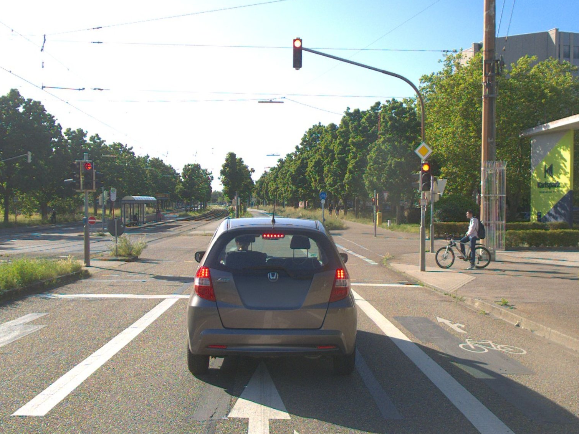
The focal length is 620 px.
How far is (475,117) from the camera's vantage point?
197 ft

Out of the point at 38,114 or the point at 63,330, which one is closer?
the point at 63,330

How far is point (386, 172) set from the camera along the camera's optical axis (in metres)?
53.4

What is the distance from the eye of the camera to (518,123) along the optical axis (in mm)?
52401

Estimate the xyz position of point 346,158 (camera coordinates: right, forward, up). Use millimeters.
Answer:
(6348, 69243, 6209)

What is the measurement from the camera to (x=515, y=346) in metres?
7.83

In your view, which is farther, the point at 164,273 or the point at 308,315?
the point at 164,273

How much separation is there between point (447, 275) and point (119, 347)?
1175 cm

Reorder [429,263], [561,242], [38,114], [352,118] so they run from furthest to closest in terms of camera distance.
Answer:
[352,118], [38,114], [561,242], [429,263]

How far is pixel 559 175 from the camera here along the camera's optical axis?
4972 cm

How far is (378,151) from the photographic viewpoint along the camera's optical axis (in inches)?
2122

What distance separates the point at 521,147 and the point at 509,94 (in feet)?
18.4

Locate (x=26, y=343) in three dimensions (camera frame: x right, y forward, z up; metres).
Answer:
(-3.23, 7.61, -1.48)

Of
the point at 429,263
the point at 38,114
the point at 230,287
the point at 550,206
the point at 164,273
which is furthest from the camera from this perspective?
the point at 38,114

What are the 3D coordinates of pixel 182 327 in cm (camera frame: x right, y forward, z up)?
(-150, 869, -148)

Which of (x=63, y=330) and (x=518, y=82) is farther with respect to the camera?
(x=518, y=82)

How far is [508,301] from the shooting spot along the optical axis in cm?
1090

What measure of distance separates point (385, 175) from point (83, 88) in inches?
1371

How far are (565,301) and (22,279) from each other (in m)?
10.4

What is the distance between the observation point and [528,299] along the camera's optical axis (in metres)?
11.4

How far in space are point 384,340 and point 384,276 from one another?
30.6 ft

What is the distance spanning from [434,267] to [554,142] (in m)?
35.6

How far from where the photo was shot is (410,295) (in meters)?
12.9
